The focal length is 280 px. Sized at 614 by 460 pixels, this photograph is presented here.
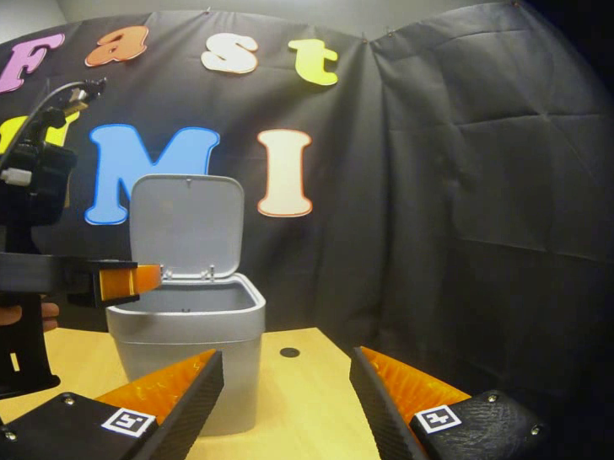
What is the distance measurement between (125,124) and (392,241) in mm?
938

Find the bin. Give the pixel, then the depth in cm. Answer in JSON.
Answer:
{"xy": [189, 335], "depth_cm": 26.1}

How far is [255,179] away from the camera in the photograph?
727mm

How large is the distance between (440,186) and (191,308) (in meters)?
0.772

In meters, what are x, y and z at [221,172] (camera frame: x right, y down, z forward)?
(-0.229, -0.179, 0.685)

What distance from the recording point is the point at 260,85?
0.714 m

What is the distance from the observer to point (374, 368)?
114mm

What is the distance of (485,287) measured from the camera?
62.7cm

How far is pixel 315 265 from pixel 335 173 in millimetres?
335

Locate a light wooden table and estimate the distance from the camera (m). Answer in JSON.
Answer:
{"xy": [303, 436], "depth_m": 0.339}

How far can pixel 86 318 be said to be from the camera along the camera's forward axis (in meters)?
0.533

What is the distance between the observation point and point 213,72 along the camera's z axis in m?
0.650

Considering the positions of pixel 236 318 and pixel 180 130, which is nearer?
pixel 236 318

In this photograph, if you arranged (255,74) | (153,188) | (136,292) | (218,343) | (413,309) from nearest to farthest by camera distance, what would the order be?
(136,292) → (218,343) → (153,188) → (255,74) → (413,309)

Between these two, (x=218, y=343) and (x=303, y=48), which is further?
(x=303, y=48)

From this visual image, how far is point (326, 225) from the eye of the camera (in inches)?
32.88

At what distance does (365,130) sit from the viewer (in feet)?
2.849

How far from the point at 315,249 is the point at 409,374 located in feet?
2.352

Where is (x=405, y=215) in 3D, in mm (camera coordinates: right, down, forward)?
(330, -58, 858)
